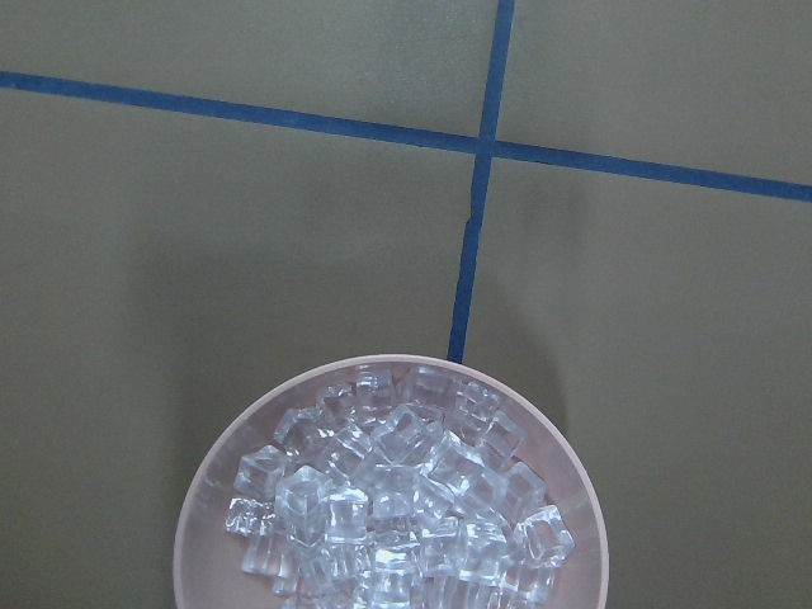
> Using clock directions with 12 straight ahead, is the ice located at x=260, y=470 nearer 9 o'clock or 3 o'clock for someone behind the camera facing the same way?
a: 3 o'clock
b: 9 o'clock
b
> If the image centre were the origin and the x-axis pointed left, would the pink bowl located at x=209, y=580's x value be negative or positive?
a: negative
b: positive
b
